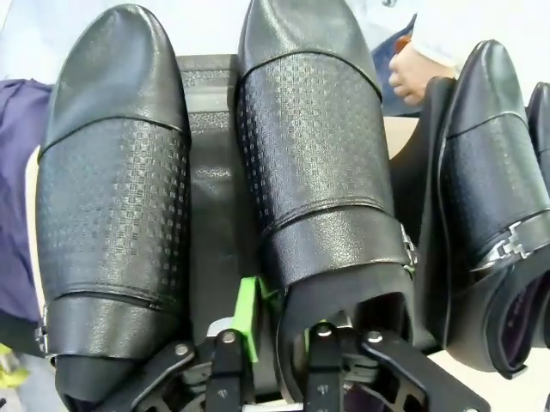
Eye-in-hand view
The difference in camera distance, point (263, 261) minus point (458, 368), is -8.6 inches.
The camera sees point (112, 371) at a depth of 3.9 inches.
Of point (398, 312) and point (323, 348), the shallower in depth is point (323, 348).
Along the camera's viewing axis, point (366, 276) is 4.2 inches out.
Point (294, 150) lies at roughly 4.9 inches from the camera.
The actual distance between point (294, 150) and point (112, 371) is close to 4.5 inches.
